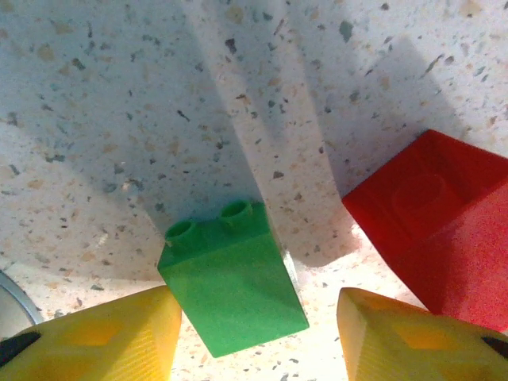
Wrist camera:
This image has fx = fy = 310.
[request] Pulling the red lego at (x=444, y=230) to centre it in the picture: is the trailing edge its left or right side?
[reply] right
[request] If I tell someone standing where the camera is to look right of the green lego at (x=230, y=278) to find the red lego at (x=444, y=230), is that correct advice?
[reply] yes
